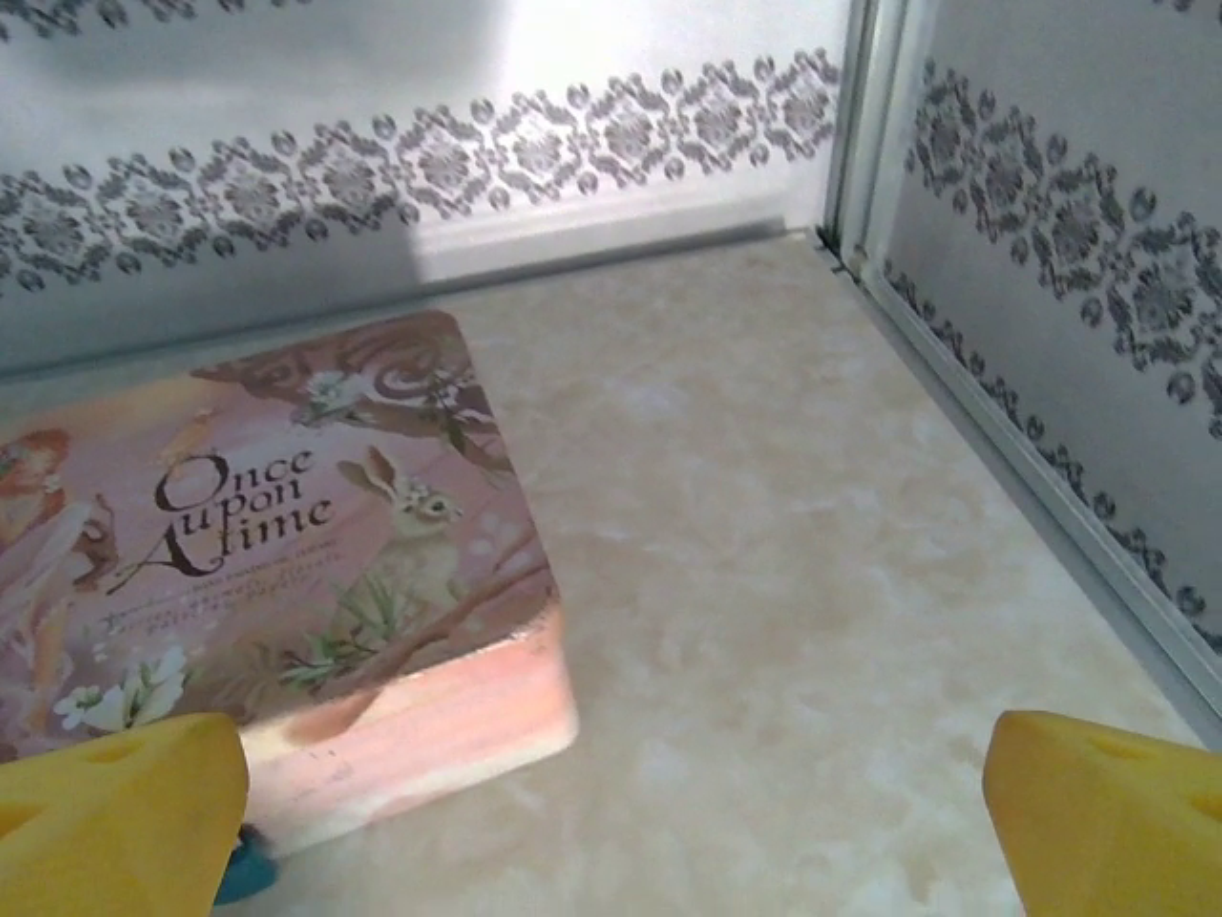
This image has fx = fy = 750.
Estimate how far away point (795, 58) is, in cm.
47.2
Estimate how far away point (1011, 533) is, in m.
0.329
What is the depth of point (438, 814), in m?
0.265
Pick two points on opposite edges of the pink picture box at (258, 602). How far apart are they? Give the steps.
Physical size ≈ 19.0 cm
Edge pixels: (193, 373), (325, 838)
Apparent size = sqrt((325 - 193)^2 + (838 - 373)^2) = 483 px
